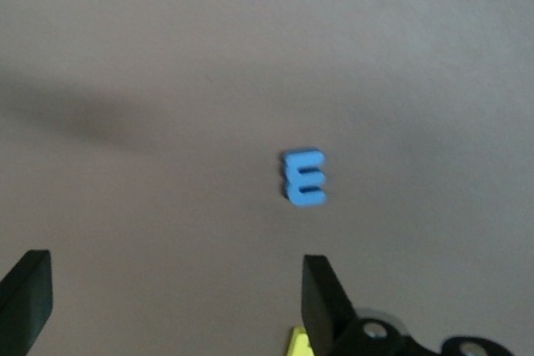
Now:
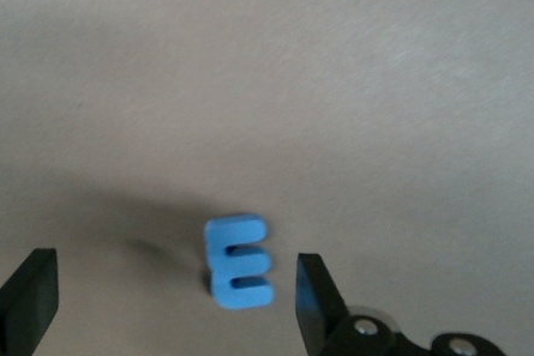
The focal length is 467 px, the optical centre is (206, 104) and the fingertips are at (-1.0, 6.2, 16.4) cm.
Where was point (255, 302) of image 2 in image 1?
[315, 202]
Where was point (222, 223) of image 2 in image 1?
[296, 153]
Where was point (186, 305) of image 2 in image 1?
[270, 203]
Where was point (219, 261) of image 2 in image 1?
[293, 177]
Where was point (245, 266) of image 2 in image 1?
[309, 180]
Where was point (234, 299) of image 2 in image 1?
[302, 199]
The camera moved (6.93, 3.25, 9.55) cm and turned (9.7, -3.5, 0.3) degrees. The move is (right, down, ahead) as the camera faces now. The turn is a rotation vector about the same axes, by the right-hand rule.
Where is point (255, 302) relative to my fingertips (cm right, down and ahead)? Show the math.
Same point in image 1: (315, 202)
Lens distortion: small
With the camera's turn undone = (315, 202) rotated by (-9.7, 3.5, -0.3) degrees = (353, 290)
Shift in x = 353 - 255 = 98 px
Pixels from centre = 353 - 206 = 147 px
Depth = (focal length · move right - pixels from centre · move ahead) / shift = (467 · 6.93 - 147 · 9.55) / 98 = (3236.31 - 1403.85) / 98 = 1832.46 / 98 = 18.7 cm
Right of the camera = (x - centre x) · depth / focal length = (255 - 206) · 18.7 / 467 = 2.0 cm
Down from the camera = (y - centre y) · depth / focal length = (302 - 104) · 18.7 / 467 = 7.9 cm
From the fingertips = (right, down, depth) - fingertips = (2.0, 7.9, 18.7) - (-1.0, 6.2, 16.4) = (3.0, 1.7, 2.3) cm
If I closed now, would that point be between the fingertips? no
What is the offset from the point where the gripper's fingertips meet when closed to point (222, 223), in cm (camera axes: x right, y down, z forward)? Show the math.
Same point in image 1: (296, 153)
Lens distortion: small
With the camera's turn undone = (296, 153) rotated by (-9.7, 3.5, -0.3) degrees = (330, 236)
Shift in x = 330 - 222 = 108 px
Pixels from centre = 330 - 206 = 124 px
Depth = (focal length · move right - pixels from centre · move ahead) / shift = (467 · 6.93 - 124 · 9.55) / 108 = (3236.31 - 1184.2) / 108 = 2052.11 / 108 = 19.0 cm
Right of the camera = (x - centre x) · depth / focal length = (222 - 206) · 19.0 / 467 = 0.7 cm
Down from the camera = (y - centre y) · depth / focal length = (223 - 104) · 19.0 / 467 = 4.8 cm
From the fingertips = (right, down, depth) - fingertips = (0.7, 4.8, 19.0) - (-1.0, 6.2, 16.4) = (1.7, -1.4, 2.6) cm
If I closed now, would that point be between the fingertips? no
